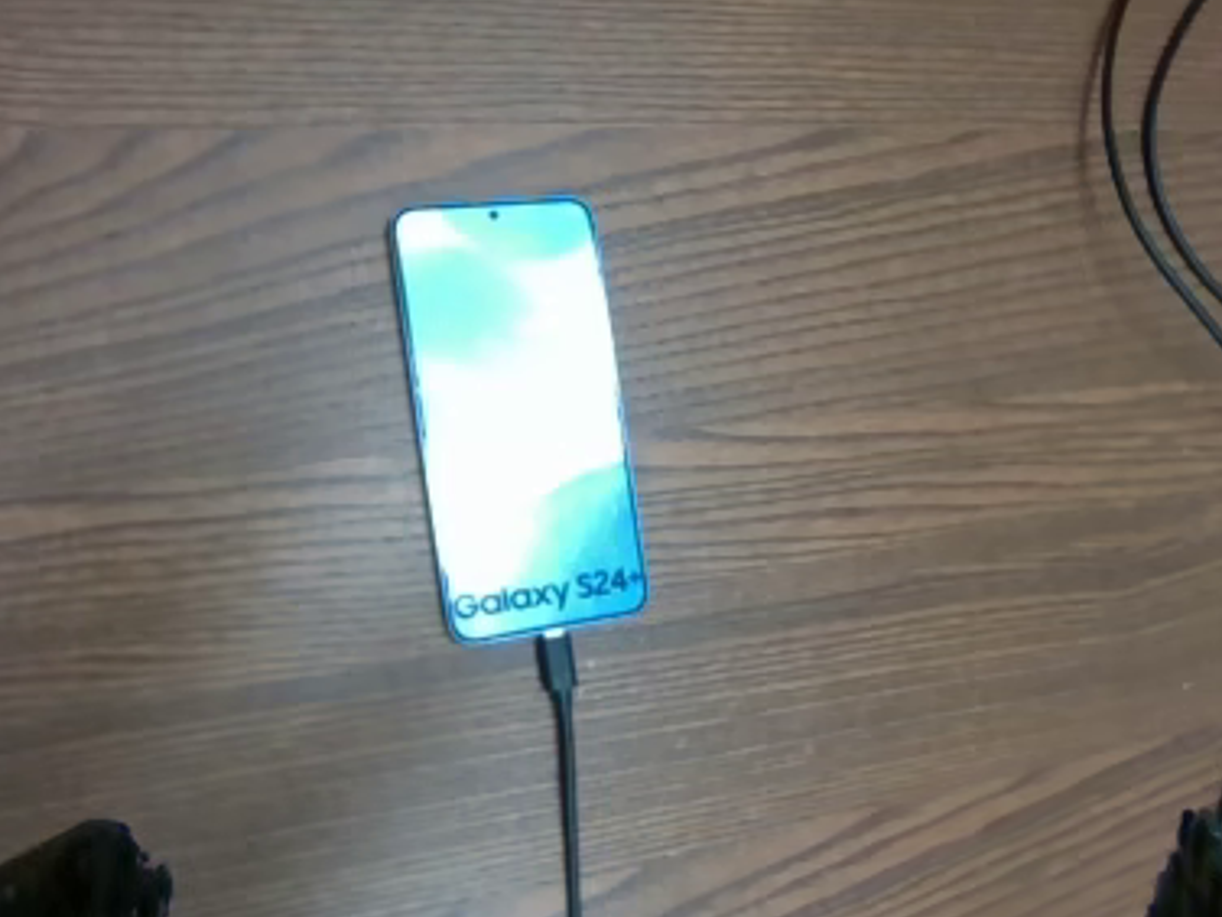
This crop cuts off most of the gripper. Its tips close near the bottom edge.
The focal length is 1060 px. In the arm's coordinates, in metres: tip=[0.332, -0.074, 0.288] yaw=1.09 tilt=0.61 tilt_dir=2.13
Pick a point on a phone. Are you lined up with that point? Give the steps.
Phone: pixel (502, 268)
Where the gripper would land if it went straight down: (383, 654)
Gap right in the picture ≈ 0.038 m
Gap up in the picture ≈ 0.139 m
Picture right, in the arm's axes = (cos(yaw), sin(yaw)) = (cos(1.09), sin(1.09)) = (0.462, 0.887)
Picture up, in the arm's axes = (-sin(yaw), cos(yaw)) = (-0.887, 0.462)
Move = gap right × picture right + gap up × picture up = 0.038 × (0.462, 0.887) + 0.139 × (-0.887, 0.462) = (-0.106, 0.098) m
Target = tip + move = (0.332, -0.074) + (-0.106, 0.098) = (0.226, 0.024) m
Length of the move = √((-0.106)² + 0.098²) = 0.144 m
Lined up (within 0.02 m)? 0.144 ≥ 0.02, so no
